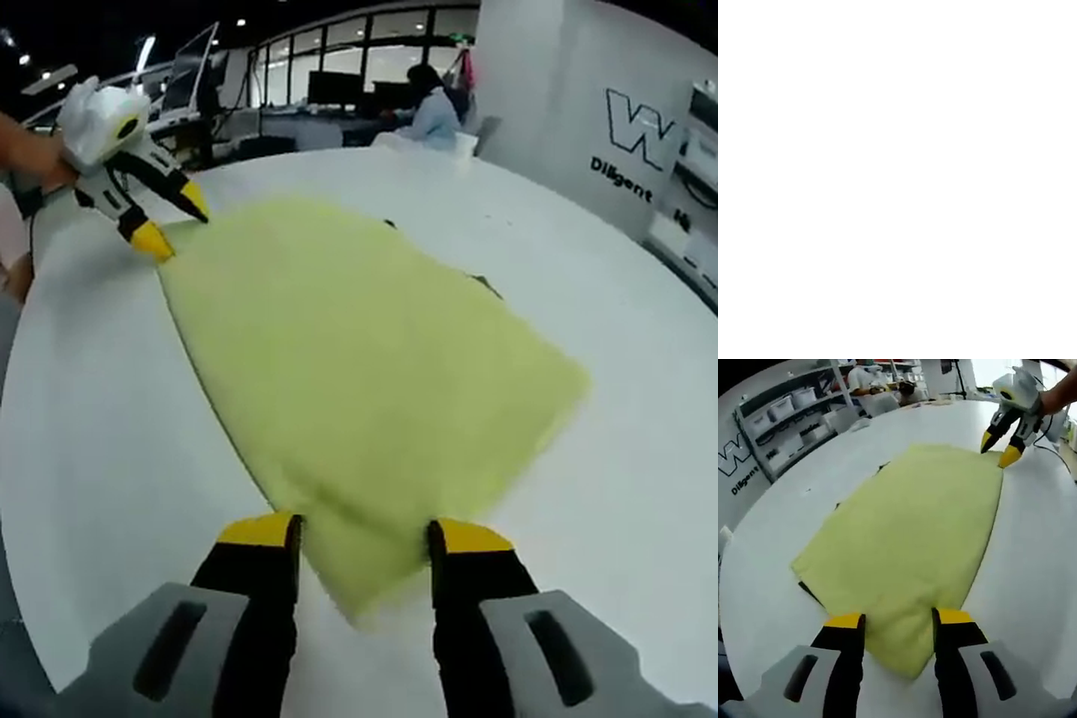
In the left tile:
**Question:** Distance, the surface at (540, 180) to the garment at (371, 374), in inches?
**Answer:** Straight line: 102.8 inches.

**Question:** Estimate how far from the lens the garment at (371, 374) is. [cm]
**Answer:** Roughly 17.0 centimeters.

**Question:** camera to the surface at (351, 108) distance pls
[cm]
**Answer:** The camera is 208.3 centimeters from the surface at (351, 108).

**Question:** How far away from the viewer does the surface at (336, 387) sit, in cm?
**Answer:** Maybe 16.3 centimeters.

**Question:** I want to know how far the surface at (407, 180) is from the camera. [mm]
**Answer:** I'd say 473 millimeters.

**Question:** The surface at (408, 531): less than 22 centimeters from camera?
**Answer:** Yes

